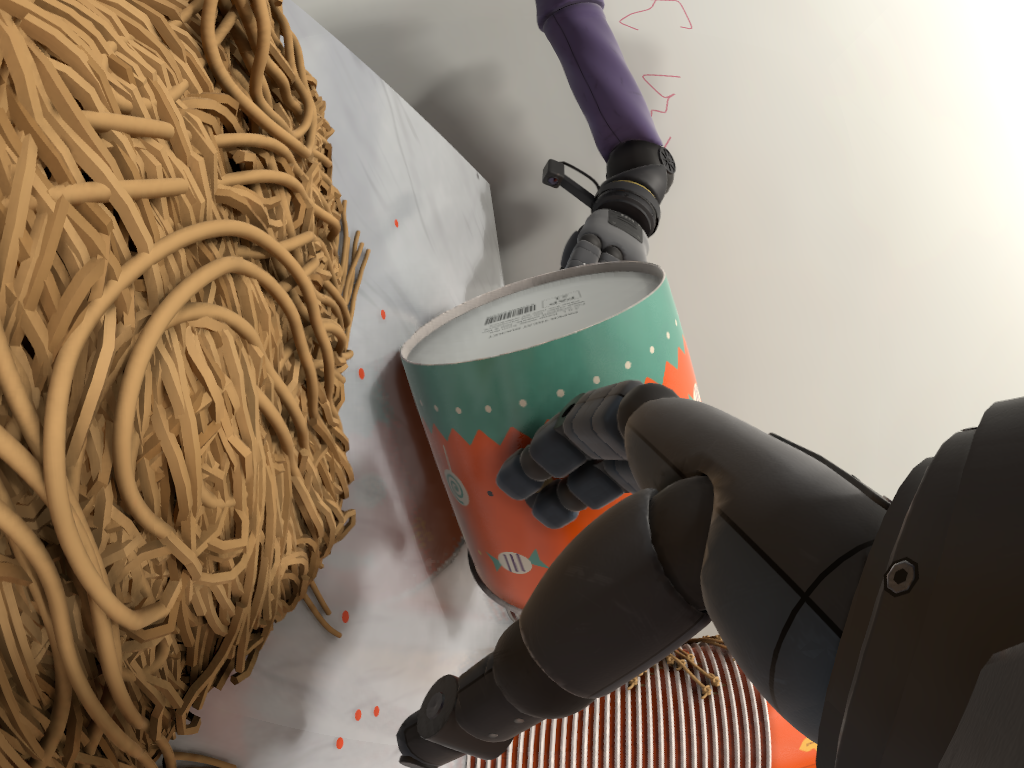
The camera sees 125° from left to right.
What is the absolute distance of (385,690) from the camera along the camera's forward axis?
0.172 metres

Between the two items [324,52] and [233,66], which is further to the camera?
[324,52]

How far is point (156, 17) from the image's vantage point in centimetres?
3.4

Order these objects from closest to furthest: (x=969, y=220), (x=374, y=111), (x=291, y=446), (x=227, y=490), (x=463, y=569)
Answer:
(x=227, y=490), (x=291, y=446), (x=374, y=111), (x=463, y=569), (x=969, y=220)

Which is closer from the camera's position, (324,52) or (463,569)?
(324,52)

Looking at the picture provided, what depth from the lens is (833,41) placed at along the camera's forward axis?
41.8 cm

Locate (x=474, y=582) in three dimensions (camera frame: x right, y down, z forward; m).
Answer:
(-0.027, 0.141, 0.313)

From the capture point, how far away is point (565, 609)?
0.071 metres

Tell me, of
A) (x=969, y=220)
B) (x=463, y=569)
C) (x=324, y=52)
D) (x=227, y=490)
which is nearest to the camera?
(x=227, y=490)

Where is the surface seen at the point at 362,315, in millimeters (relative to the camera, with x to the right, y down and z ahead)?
(-68, -31, 205)

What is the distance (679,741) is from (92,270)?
334 millimetres

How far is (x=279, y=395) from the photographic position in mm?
70

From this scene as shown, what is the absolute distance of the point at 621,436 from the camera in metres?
0.122

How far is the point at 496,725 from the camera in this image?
78mm

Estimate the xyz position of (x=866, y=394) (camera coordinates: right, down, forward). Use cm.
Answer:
(47.3, 1.4, 50.1)

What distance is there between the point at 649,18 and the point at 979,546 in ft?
2.226

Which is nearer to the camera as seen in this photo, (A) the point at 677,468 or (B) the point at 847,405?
(A) the point at 677,468

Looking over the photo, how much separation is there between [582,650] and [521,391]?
0.400ft

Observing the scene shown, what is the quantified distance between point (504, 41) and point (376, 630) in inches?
25.65

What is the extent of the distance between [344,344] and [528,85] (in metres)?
0.554

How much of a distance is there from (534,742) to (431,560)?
0.478 feet

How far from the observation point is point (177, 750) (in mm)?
69

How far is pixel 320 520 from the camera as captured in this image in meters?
0.089
